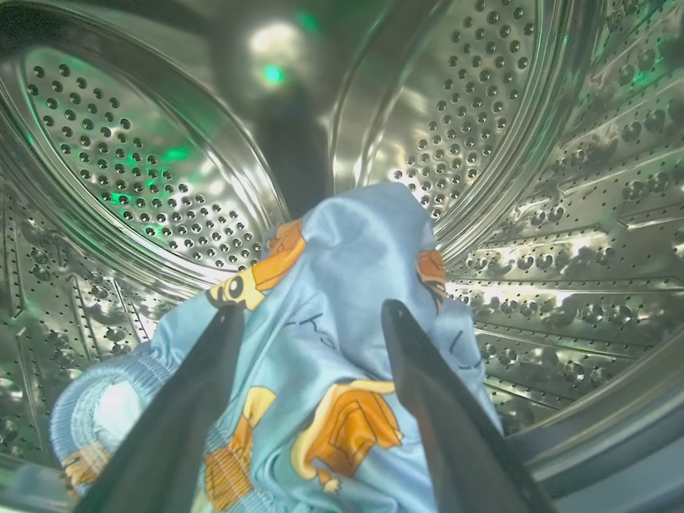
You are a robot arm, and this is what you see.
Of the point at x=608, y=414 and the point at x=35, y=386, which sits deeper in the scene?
The point at x=35, y=386.

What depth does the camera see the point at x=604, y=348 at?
0.232 m.

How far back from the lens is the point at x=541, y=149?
0.346 m.

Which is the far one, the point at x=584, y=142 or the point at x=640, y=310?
The point at x=584, y=142.

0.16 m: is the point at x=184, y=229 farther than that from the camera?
Yes.

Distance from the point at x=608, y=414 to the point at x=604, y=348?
0.130 m.

